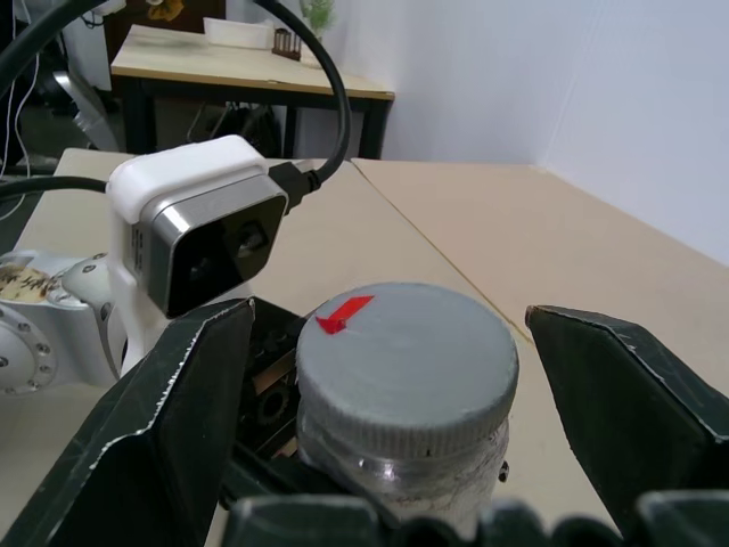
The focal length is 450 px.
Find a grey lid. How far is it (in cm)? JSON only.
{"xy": [404, 365], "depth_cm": 8.2}
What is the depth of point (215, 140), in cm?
13.1
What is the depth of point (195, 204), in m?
0.12
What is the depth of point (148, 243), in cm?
11.7
